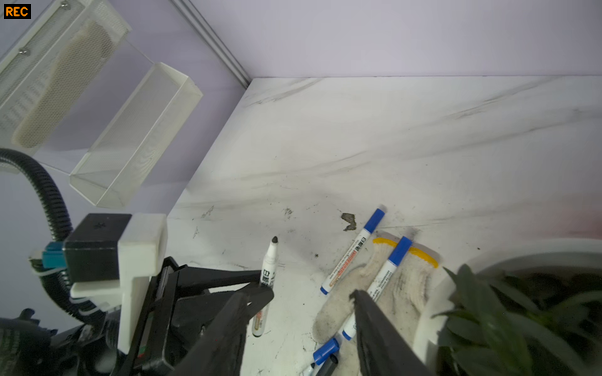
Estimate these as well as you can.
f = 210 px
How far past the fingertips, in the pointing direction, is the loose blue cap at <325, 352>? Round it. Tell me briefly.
Approximately 9 centimetres.
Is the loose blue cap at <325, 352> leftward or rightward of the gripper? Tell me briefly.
Right for the loose blue cap at <325, 352>.
